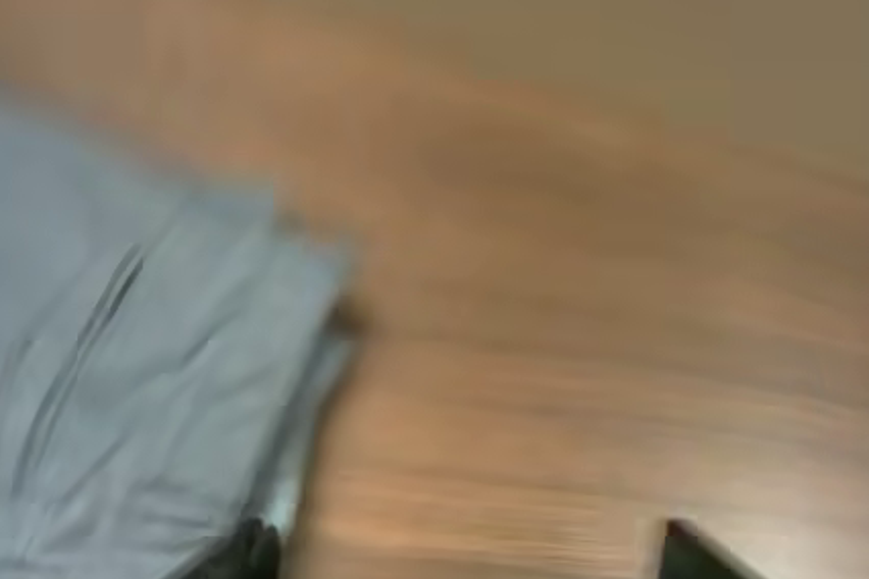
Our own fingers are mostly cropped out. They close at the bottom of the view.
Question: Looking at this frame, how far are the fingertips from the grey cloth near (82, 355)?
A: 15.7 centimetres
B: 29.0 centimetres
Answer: B

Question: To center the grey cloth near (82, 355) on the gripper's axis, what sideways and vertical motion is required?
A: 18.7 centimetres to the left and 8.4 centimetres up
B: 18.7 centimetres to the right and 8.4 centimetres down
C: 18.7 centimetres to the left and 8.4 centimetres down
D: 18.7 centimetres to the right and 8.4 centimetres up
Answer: C

